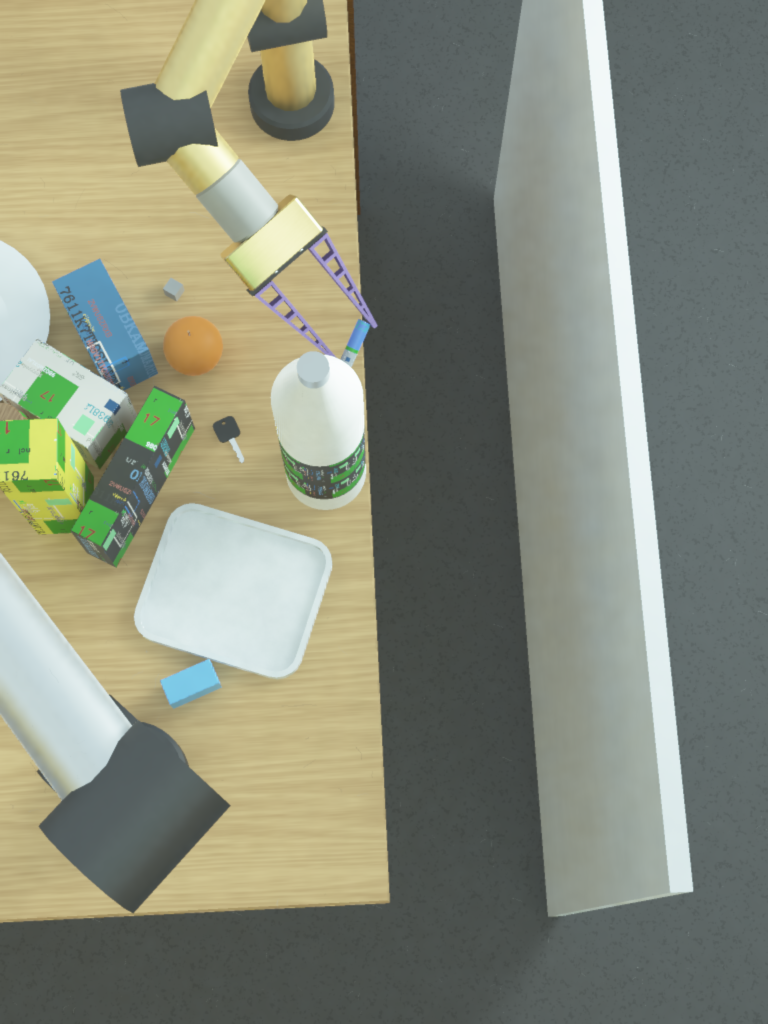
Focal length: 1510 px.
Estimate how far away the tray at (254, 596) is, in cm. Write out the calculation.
Real size ≈ 18.5 cm
Edges: (151, 565), (315, 615)
Size in pixels = √((315 - 151)² + (615 - 565)²) = 171 px
Depth = focal length × real size / size in pixels = 1510 × 18.5 / 171 = 163.4 cm
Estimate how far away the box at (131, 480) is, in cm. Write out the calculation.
Real size ≈ 19.0 cm
Edges: (90, 554), (179, 397)
Size in pixels = √((179 - 90)² + (554 - 397)²) = 180 px
Depth = focal length × real size / size in pixels = 1510 × 19.0 / 180 = 159.4 cm
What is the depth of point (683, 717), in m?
2.39
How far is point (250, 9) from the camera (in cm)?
143.7
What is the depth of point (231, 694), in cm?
159.0
